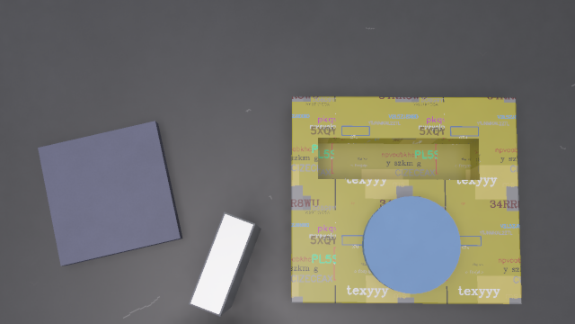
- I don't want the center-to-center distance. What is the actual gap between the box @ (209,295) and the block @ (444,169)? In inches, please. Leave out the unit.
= 0.6
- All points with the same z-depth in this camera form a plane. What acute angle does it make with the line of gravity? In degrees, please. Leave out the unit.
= 83
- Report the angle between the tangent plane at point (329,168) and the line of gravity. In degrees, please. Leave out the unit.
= 90
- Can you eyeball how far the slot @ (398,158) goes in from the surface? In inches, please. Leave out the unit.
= 0.8
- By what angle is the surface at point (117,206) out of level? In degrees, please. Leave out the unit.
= 0
